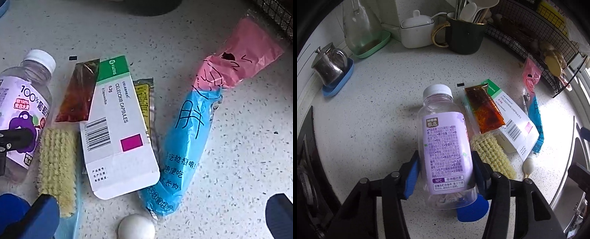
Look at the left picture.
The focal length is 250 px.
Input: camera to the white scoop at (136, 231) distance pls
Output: It's about 184 mm away.
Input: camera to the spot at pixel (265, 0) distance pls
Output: It's about 253 mm away.
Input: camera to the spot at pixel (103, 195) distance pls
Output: It's about 187 mm away.
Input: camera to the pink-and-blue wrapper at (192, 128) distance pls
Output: It's about 191 mm away.
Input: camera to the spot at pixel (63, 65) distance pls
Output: It's about 292 mm away.
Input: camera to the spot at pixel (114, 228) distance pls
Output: It's about 196 mm away.
